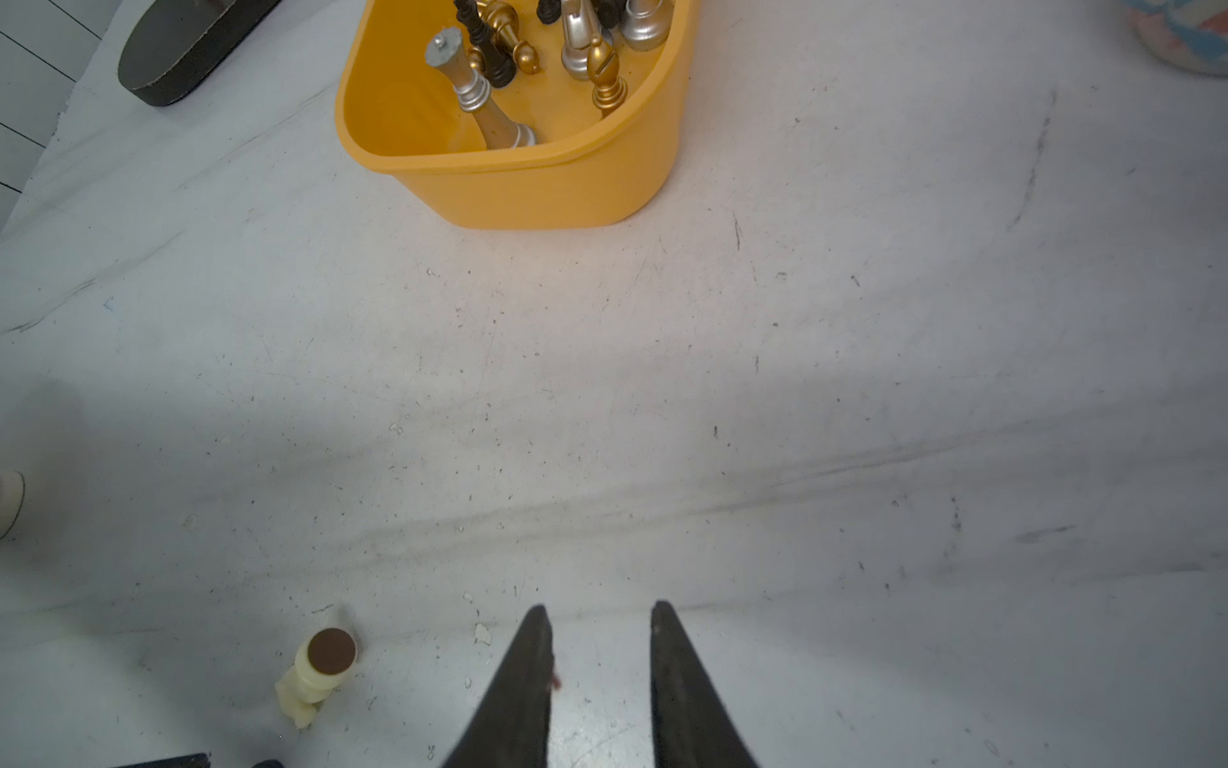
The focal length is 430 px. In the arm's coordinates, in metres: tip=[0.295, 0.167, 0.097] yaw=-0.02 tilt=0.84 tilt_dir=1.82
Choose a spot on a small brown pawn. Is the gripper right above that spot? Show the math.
Small brown pawn: pixel (603, 57)
Going straight down, the gripper lands at: (658, 592)
Error right in the picture: about -0.006 m
Error up in the picture: about 0.193 m
Picture right, in the arm's axes = (cos(yaw), sin(yaw)) = (cos(-0.02), sin(-0.02)) = (1.000, -0.020)
Picture up, in the arm's axes = (-sin(yaw), cos(yaw)) = (0.020, 1.000)
Move = error right * picture right + error up * picture up = -0.006 * (1.000, -0.020) + 0.193 * (0.020, 1.000) = (-0.002, 0.193) m
New position = tip + move = (0.295, 0.167) + (-0.002, 0.193) = (0.293, 0.360) m
Distance to move = sqrt((-0.002)^2 + 0.193^2) = 0.193 m
Lined up (within 0.02 m)? 0.193 >= 0.02, so no
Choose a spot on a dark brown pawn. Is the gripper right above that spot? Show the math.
Dark brown pawn: pixel (501, 68)
Going straight down, the gripper lands at: (658, 592)
Error right in the picture: about -0.081 m
Error up in the picture: about 0.265 m
Picture right, in the arm's axes = (cos(yaw), sin(yaw)) = (cos(-0.02), sin(-0.02)) = (1.000, -0.020)
Picture up, in the arm's axes = (-sin(yaw), cos(yaw)) = (0.020, 1.000)
Move = error right * picture right + error up * picture up = -0.081 * (1.000, -0.020) + 0.265 * (0.020, 1.000) = (-0.076, 0.267) m
New position = tip + move = (0.295, 0.167) + (-0.076, 0.267) = (0.219, 0.434) m
Distance to move = sqrt((-0.076)^2 + 0.267^2) = 0.278 m
Lined up (within 0.02 m)? 0.278 >= 0.02, so no
